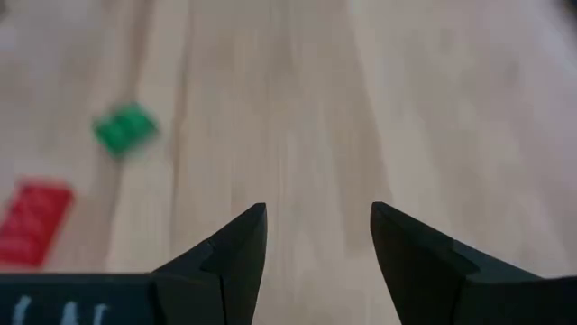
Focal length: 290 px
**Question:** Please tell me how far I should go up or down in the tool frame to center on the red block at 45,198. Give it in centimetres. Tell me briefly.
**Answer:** You'd move 4.3 centimetres down.

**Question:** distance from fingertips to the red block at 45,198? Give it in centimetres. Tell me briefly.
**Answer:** The red block at 45,198 is 22.0 centimetres away.

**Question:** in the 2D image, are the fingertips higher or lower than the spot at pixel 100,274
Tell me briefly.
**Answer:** In the 2D image, the fingertips appear higher than the spot at pixel 100,274.

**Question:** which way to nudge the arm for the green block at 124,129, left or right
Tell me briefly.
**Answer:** Left, as far as I can tell.

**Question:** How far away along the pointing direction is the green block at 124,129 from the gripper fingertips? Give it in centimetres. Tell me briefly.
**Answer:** Approx. 14.0 centimetres.

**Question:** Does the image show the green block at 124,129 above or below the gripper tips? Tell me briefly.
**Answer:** The green block at 124,129 appears above the gripper tips in the image.

